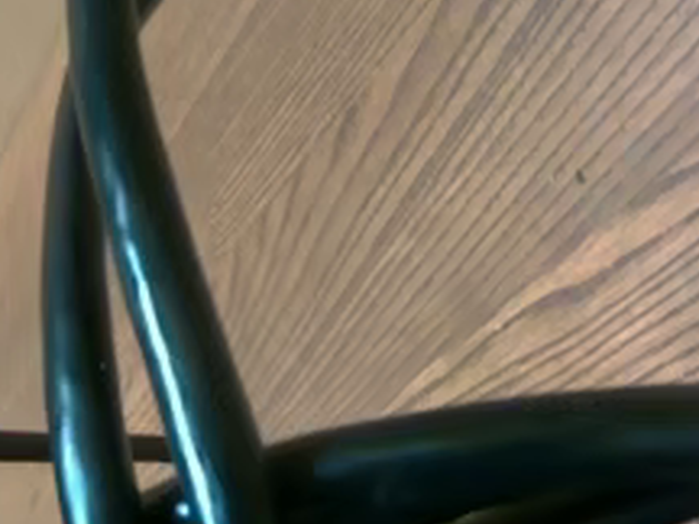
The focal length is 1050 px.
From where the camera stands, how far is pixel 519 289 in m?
0.42

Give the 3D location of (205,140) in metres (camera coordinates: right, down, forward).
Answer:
(-0.080, -0.067, 0.582)

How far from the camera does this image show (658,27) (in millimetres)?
370

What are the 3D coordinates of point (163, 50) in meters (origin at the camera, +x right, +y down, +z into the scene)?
(-0.110, -0.126, 0.614)

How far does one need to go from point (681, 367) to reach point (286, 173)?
217 millimetres

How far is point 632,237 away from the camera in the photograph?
0.38 m

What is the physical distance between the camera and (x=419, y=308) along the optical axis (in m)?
0.46

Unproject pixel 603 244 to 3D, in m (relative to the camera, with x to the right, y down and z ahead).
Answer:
(0.084, -0.007, 0.391)

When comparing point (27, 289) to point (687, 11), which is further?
point (27, 289)

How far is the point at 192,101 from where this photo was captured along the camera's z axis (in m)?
0.59

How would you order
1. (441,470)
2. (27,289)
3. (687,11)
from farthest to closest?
(27,289)
(687,11)
(441,470)

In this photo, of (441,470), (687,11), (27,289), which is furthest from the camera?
(27,289)

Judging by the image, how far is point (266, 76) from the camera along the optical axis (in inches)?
21.03

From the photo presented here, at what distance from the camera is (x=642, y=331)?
38.3cm

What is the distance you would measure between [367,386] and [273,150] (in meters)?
0.13

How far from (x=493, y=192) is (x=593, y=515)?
0.34 m

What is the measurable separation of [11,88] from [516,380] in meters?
0.49

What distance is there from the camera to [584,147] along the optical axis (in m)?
0.40

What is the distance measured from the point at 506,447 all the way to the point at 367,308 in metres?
0.40

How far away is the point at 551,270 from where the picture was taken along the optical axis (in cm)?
40.8

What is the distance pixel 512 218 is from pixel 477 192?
0.76 inches
